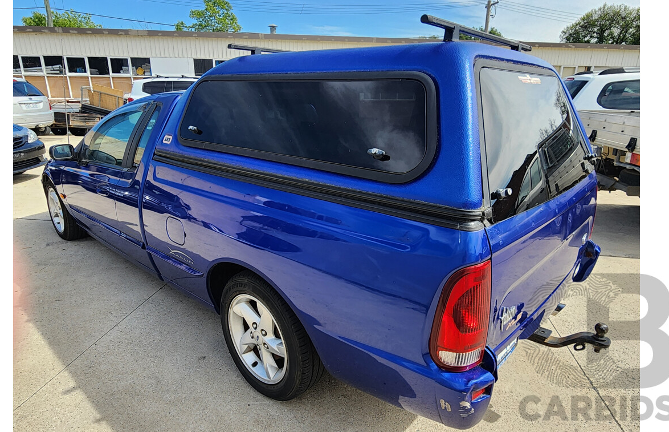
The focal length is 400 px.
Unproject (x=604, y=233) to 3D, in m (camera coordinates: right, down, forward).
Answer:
(3.47, 0.23, 5.25)

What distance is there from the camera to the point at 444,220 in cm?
152

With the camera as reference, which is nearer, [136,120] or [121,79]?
[136,120]

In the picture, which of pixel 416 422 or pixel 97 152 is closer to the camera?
pixel 416 422

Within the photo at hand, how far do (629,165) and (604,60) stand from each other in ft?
81.9

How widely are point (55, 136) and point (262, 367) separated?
601 inches

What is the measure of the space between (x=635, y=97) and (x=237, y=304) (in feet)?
21.7

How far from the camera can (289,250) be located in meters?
1.94

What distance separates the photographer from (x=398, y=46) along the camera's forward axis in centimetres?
189

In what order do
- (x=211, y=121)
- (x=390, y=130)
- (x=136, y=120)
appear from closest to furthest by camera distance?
(x=390, y=130) → (x=211, y=121) → (x=136, y=120)

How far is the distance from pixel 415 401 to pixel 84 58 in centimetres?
2558

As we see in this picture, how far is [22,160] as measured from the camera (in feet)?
25.0

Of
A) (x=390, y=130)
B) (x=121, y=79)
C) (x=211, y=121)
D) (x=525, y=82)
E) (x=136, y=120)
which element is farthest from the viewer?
(x=121, y=79)

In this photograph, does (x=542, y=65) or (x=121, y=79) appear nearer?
(x=542, y=65)

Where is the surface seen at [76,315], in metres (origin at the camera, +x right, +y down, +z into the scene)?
(-2.13, 0.82, 3.27)

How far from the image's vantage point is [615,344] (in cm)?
301

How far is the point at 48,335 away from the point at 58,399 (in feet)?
2.67

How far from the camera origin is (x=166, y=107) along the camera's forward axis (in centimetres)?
301

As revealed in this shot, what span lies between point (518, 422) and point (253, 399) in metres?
1.55

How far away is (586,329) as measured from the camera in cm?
321

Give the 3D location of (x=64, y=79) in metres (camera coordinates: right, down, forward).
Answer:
(-14.38, -7.24, 21.20)

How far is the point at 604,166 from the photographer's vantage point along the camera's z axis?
218 inches

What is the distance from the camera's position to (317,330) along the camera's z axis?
1.98 m
